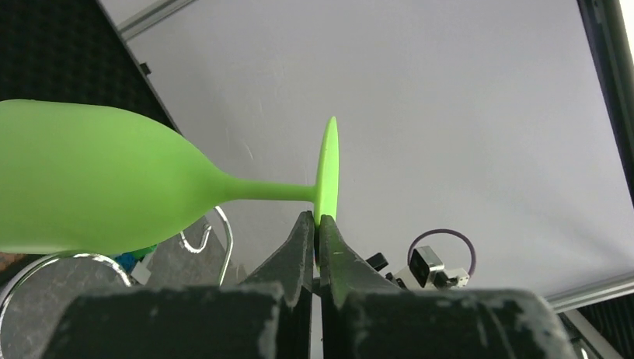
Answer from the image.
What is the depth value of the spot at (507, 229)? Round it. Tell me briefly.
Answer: Around 80cm.
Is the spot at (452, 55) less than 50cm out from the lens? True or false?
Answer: false
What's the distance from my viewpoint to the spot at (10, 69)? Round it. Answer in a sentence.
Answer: Its depth is about 42cm.
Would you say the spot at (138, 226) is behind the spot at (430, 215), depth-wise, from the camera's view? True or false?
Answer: false
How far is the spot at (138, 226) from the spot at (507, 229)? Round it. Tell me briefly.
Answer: Roughly 85cm.
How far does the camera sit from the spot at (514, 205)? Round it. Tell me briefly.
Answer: 78cm.
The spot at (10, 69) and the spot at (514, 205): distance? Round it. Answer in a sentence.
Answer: It's about 94cm.
